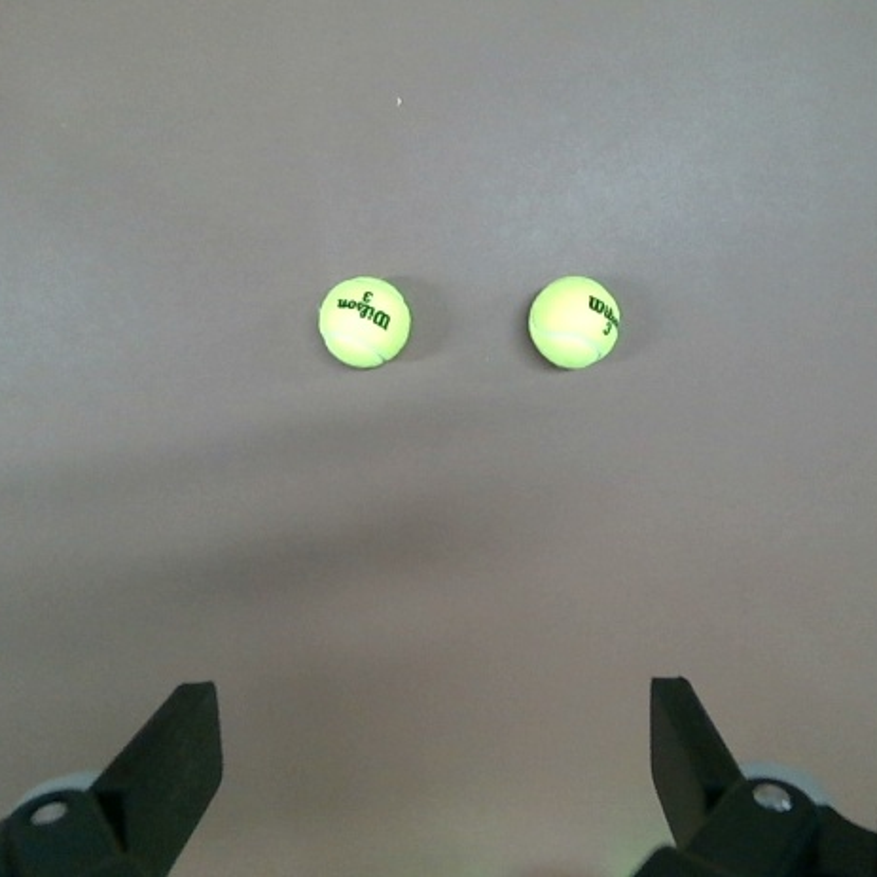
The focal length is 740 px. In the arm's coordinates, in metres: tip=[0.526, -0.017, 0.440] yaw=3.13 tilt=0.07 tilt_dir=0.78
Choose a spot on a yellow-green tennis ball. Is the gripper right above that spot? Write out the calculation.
Yellow-green tennis ball: at (574, 313)
Spot straight below the gripper: (491, 408)
Error right in the picture: about 0.062 m
Error up in the picture: about 0.077 m
Picture right, in the arm's axes = (cos(yaw), sin(yaw)) = (cos(3.13), sin(3.13)) = (-1.000, 0.012)
Picture up, in the arm's axes = (-sin(yaw), cos(yaw)) = (-0.012, -1.000)
Move = error right * picture right + error up * picture up = 0.062 * (-1.000, 0.012) + 0.077 * (-0.012, -1.000) = (-0.063, -0.076) m
Target = tip + move = (0.526, -0.017) + (-0.063, -0.076) = (0.463, -0.093) m
Length of the move = sqrt((-0.063)^2 + (-0.076)^2) = 0.099 m
Lined up (within 0.02 m)? 0.099 >= 0.02, so no
